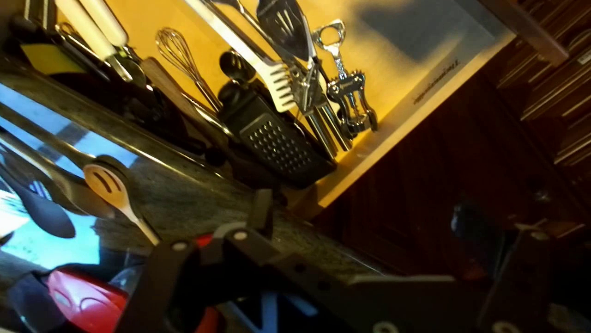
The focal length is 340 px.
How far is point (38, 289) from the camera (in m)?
0.615
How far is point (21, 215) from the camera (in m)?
0.580
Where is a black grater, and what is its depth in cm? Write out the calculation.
Position in the image: (286, 151)
Opposite edges: (223, 87), (316, 180)
Size in pixels = √((316 − 223)² + (180 − 87)²) = 132 px
True size ≈ 23.1 cm
Depth = focal length × true size / size in pixels = 340 × 23.1 / 132 = 59.5 cm
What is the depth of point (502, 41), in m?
0.412
